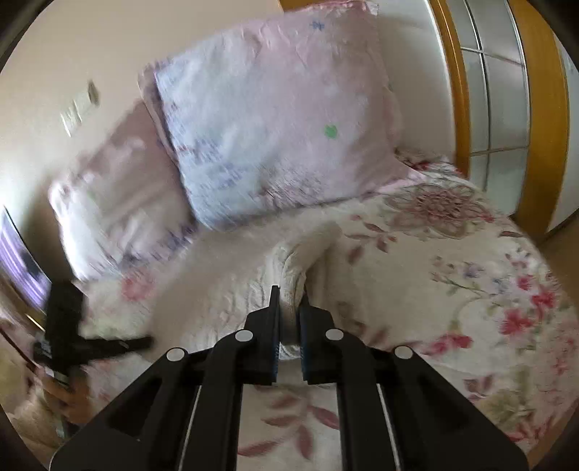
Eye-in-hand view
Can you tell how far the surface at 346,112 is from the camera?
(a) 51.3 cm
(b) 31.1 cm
b
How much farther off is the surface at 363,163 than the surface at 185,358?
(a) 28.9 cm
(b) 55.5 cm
a
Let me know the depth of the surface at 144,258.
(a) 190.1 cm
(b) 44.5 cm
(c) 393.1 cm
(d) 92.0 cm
b
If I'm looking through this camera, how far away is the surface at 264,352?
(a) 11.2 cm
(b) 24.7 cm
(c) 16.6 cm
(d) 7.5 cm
d
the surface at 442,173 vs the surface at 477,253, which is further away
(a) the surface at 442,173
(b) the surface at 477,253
a
